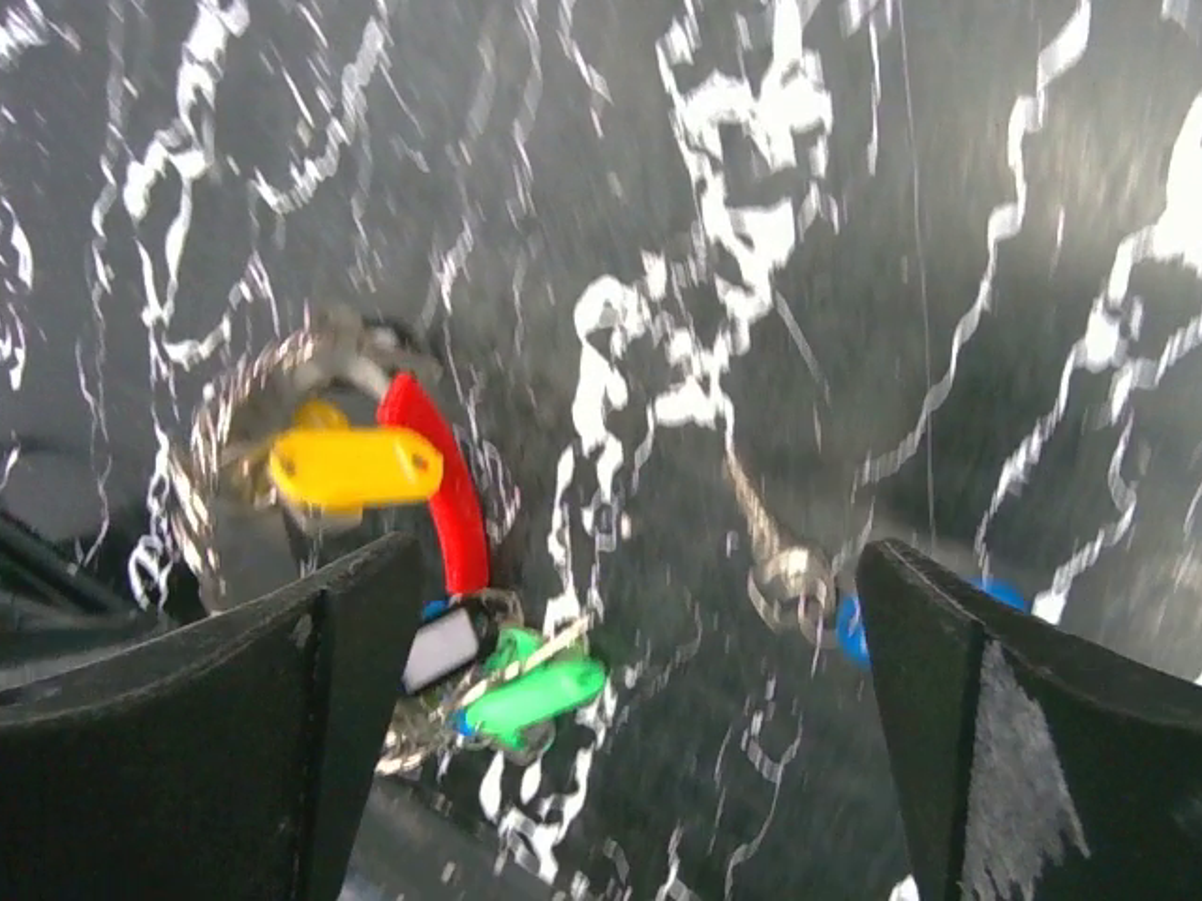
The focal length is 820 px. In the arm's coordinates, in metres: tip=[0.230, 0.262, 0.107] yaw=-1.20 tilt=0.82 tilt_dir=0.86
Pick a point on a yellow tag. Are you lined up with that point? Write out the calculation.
Yellow tag: at (387, 479)
Spot straight below the gripper: (792, 470)
Error right in the image ~ -0.101 m
Error up in the image ~ -0.001 m
Image right, in the arm's axes = (cos(yaw), sin(yaw)) = (cos(-1.20), sin(-1.20)) = (0.362, -0.932)
Image up, in the arm's axes = (-sin(yaw), cos(yaw)) = (0.932, 0.362)
Move = error right * image right + error up * image up = -0.101 * (0.362, -0.932) + (-0.001) * (0.932, 0.362) = (-0.037, 0.094) m
Goal = tip + move = (0.230, 0.262) + (-0.037, 0.094) = (0.193, 0.356) m
Distance to move = sqrt((-0.037)**2 + 0.094**2) = 0.101 m
Lined up (within 0.02 m)? 0.101 >= 0.02, so no
